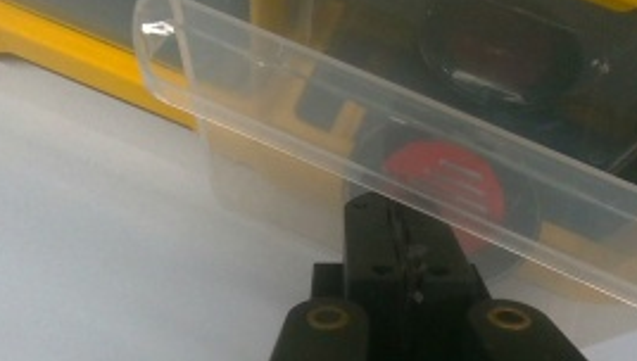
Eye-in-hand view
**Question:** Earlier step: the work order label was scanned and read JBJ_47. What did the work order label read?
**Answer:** The work order label read JBJ_47.

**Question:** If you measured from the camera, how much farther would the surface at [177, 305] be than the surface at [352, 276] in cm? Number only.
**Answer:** 8.9

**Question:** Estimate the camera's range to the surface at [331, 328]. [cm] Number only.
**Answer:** 6.8

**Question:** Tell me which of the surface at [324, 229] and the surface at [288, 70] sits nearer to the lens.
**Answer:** surface at [288, 70]

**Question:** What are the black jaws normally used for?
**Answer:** They are used for gripping and holding objects.

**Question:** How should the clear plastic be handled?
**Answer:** Gently, without squeezing hard.

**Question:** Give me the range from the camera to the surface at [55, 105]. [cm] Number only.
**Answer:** 20.1

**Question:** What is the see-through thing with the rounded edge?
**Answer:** It looks like a clear plastic container.

